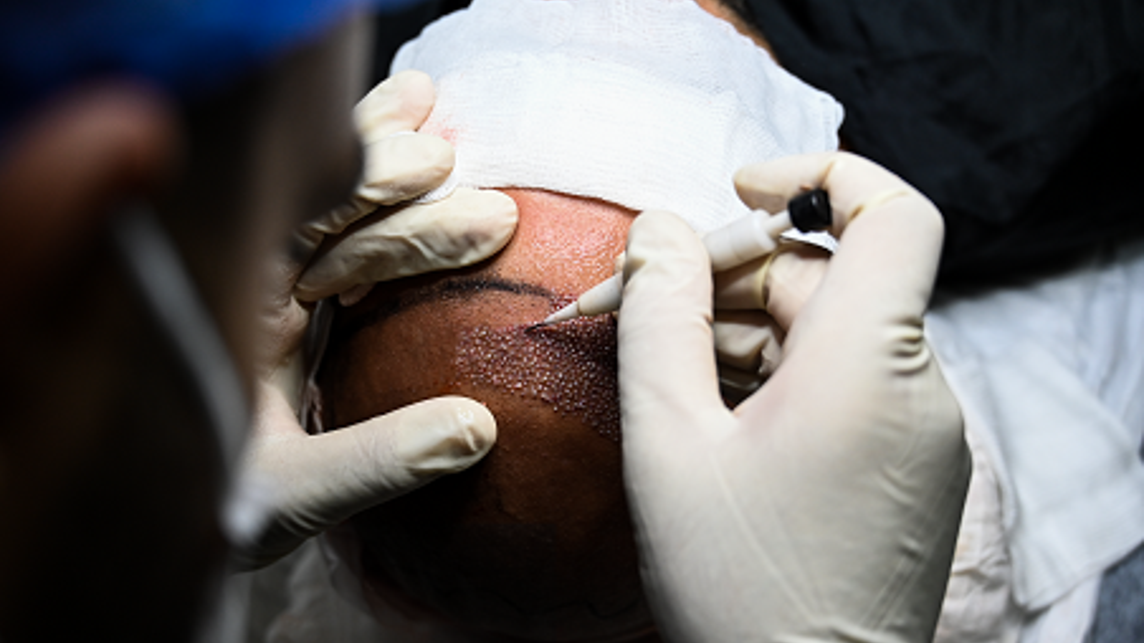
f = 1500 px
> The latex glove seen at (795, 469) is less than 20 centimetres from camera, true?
no
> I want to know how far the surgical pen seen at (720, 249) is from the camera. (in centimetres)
44 centimetres, roughly.
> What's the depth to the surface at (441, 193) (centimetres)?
I'd say 47 centimetres.
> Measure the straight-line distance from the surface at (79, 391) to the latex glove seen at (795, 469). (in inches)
About 8 inches, straight-line.
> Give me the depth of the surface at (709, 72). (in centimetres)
Roughly 50 centimetres from the viewpoint.
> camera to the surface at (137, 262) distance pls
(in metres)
Around 0.29 metres.
